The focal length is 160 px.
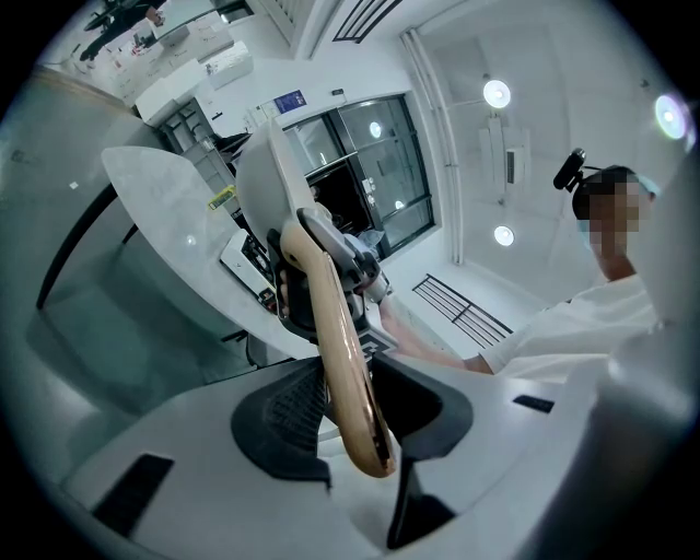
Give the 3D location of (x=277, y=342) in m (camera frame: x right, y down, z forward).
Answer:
(-0.267, 0.243, 0.556)

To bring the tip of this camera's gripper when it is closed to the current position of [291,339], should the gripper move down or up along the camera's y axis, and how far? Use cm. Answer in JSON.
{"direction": "down", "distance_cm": 22.5}

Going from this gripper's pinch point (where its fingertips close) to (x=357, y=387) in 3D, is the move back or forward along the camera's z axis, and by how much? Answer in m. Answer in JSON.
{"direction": "back", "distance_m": 0.024}

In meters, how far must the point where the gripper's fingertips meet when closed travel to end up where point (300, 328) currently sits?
0.091

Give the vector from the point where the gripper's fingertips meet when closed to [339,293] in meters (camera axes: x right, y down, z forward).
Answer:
(-0.015, -0.042, 0.002)

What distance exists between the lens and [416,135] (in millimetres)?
3118

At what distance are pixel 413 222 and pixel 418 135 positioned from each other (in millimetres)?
2229

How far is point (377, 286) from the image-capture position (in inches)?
8.11

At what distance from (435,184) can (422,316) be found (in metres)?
3.372

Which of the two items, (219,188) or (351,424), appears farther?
(219,188)

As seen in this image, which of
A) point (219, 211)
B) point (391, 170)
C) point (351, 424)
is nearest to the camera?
point (351, 424)

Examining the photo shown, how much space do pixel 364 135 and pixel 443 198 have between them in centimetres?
250.3

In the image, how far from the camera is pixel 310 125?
7.724 feet

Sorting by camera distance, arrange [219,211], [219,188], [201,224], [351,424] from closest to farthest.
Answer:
1. [351,424]
2. [201,224]
3. [219,211]
4. [219,188]

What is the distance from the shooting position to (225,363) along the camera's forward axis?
100.8cm

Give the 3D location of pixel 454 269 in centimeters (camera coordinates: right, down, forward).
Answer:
(313.9, -22.6, 446.5)

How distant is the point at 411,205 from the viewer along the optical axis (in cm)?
392.5

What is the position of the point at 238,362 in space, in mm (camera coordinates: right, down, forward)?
(-934, 723, 1148)

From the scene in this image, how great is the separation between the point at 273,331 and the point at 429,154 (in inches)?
179.53

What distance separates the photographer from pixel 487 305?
10.837 ft

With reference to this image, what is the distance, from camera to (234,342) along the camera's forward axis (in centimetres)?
124.2

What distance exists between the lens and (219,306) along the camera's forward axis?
37.1 cm

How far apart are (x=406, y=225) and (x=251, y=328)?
14.550 feet

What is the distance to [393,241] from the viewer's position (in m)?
4.236

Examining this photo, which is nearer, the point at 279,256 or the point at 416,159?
the point at 279,256

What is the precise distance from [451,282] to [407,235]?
5.966 ft
